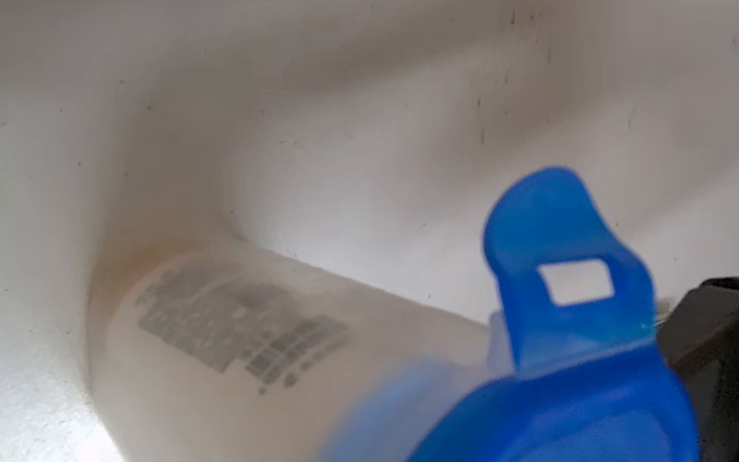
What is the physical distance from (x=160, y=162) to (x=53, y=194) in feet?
0.104

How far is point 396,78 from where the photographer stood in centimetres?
23.8

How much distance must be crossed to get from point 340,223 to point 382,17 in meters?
0.069

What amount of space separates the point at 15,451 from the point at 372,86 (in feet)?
0.533

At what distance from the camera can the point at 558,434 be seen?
0.284 ft

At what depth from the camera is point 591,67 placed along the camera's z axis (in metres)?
0.311

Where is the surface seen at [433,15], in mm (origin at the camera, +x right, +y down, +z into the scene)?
(23, -73, 244)

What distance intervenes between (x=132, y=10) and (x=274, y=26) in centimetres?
4.5

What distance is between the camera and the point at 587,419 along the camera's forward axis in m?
0.089

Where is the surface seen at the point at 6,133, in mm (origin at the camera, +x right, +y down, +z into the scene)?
(-94, -23, 159)

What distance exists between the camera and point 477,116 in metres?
0.268

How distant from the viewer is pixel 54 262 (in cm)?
17.1

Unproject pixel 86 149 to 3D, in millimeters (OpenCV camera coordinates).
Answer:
(-79, -20, 172)

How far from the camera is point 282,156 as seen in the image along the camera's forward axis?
0.212 m

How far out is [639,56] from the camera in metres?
0.335

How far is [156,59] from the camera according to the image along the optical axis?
18.1cm

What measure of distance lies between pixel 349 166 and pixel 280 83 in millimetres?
39
